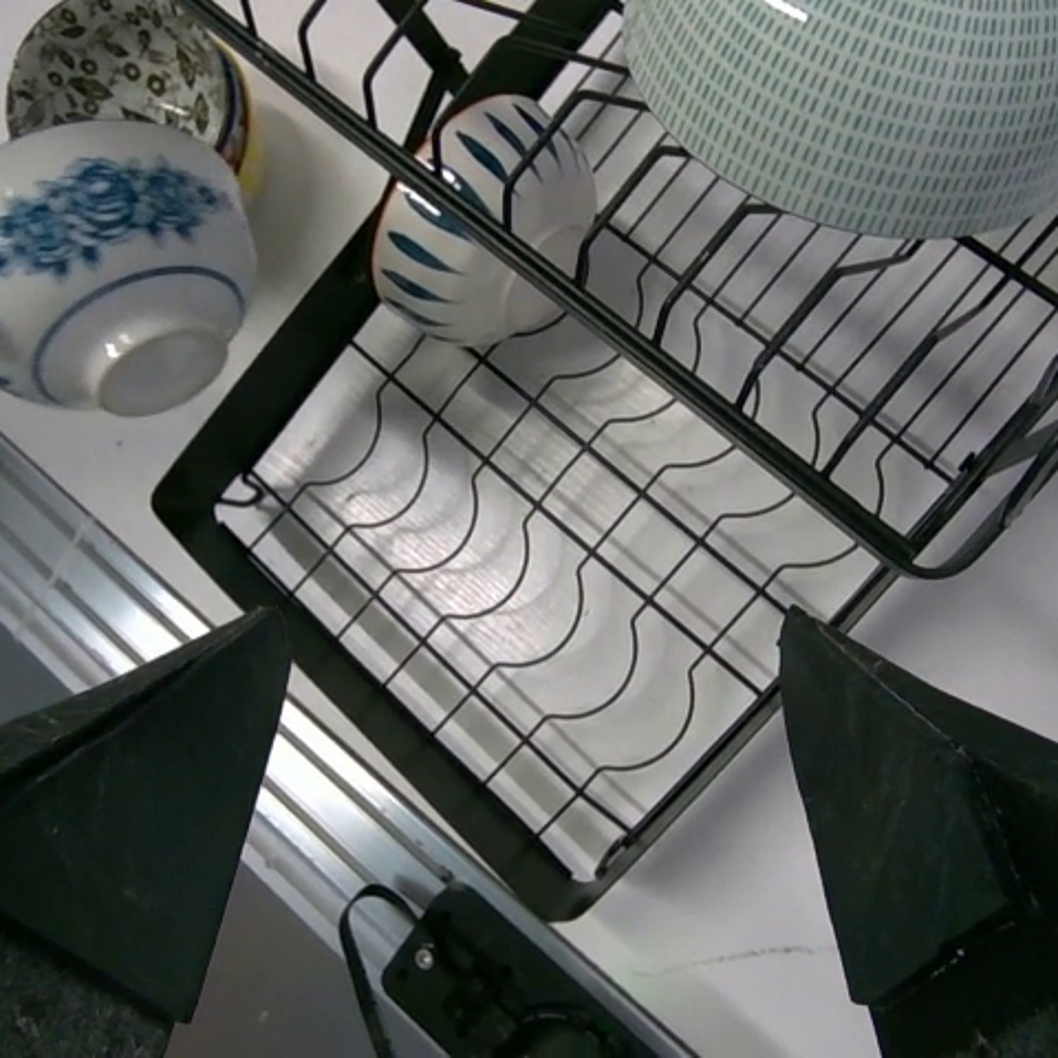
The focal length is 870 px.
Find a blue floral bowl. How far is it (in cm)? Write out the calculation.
Position in the image: (93, 241)
Endpoints: (40, 130), (165, 409)
Size in pixels = √((165 − 40)² + (409 − 130)²) = 306 px
True size ≈ 9.7 cm
Distance = focal length × true size ÷ size in pixels = 870 × 9.7 ÷ 306 = 27.6 cm
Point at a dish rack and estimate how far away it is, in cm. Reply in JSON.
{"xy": [534, 549], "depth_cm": 42.9}
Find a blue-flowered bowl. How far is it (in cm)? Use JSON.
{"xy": [437, 276], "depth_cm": 35.7}
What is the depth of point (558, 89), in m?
0.434
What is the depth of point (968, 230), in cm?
17.6
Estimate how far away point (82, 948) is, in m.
0.088
